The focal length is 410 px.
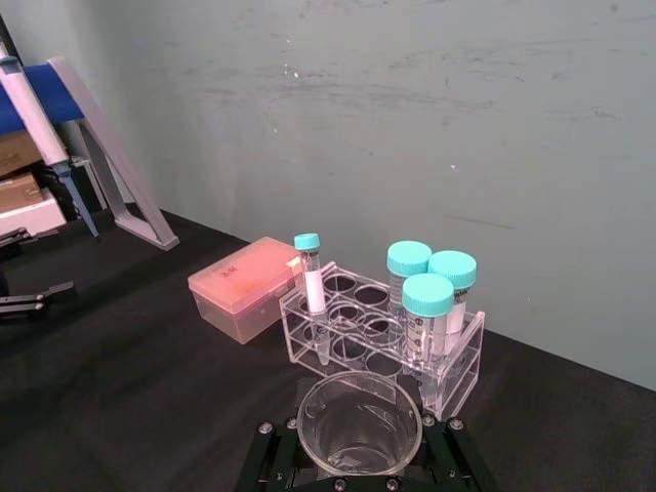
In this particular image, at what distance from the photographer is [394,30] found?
61.1 centimetres

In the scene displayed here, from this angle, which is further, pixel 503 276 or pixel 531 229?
pixel 503 276

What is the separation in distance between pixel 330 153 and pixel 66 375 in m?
0.58

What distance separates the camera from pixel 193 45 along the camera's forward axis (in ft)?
3.03

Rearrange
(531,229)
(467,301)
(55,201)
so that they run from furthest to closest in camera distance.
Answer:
(55,201)
(467,301)
(531,229)

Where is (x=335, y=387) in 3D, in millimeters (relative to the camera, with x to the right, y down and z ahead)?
(3, 52, 148)

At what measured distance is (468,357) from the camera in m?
0.32

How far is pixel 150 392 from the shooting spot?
0.38m

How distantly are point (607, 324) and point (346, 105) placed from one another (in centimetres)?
55.3

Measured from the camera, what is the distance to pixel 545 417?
313mm

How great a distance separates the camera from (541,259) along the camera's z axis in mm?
627

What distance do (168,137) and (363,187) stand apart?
69.8cm

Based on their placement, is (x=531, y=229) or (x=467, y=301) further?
(x=467, y=301)

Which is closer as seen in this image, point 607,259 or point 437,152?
point 607,259

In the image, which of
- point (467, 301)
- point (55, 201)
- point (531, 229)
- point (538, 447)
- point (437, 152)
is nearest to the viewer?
point (538, 447)

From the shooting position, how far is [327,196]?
0.86 meters

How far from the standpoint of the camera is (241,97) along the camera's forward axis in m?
0.90

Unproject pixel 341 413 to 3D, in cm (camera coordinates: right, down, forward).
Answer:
(0.5, 6.2, 14.9)

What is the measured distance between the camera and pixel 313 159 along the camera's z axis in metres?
0.84

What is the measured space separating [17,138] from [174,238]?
1429 millimetres

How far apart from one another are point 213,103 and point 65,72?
18.82 inches

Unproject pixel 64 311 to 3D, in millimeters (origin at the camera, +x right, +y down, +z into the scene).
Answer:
(-331, 81, 503)

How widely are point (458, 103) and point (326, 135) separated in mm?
275
